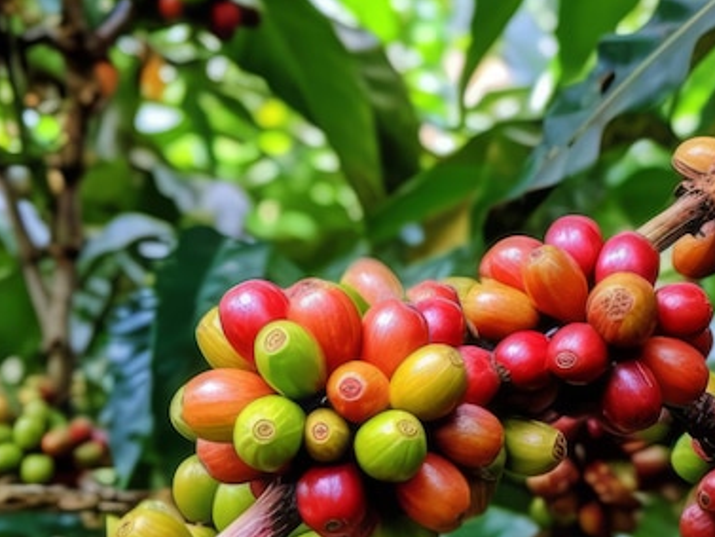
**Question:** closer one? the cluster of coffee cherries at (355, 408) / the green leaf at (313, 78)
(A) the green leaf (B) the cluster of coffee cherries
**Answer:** B

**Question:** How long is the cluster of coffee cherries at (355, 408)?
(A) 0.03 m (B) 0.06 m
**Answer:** B

